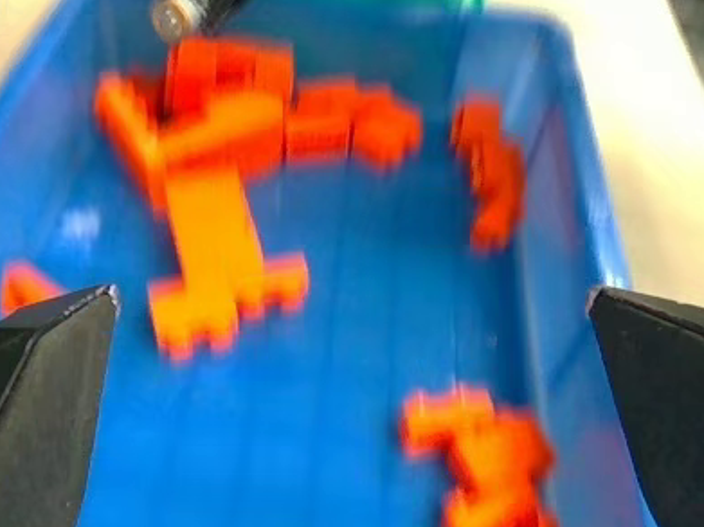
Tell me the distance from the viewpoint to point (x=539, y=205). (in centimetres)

About 29.2 cm.

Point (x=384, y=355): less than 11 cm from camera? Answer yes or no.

No.

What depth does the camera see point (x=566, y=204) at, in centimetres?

Roughly 26.5 cm.

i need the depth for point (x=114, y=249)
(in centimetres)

Its depth is about 28.1 cm.

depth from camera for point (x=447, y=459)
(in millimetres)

It's roughly 233 mm from the lens.

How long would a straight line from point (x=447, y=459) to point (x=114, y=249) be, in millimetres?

Roughly 153 mm in a straight line.

